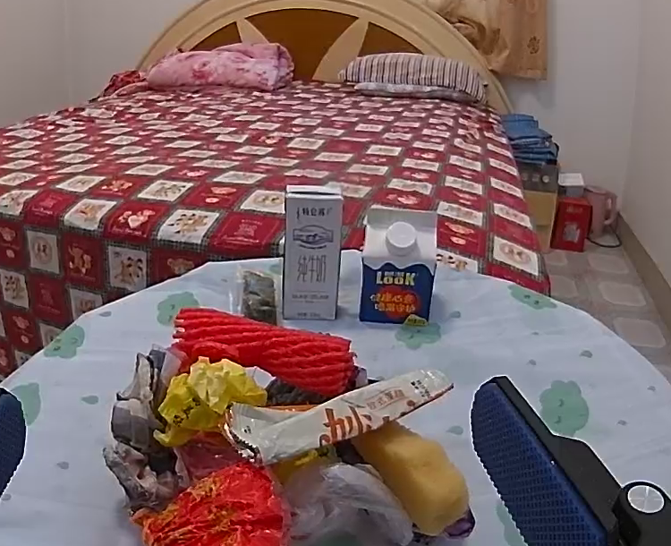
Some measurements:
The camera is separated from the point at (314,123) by 1.61 meters.
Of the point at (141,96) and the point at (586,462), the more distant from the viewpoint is the point at (141,96).
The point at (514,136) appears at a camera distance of 2.21 meters.
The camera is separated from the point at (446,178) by 1.11 meters.
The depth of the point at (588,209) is 2.35 meters.
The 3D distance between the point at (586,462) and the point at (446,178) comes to 1.07 meters.
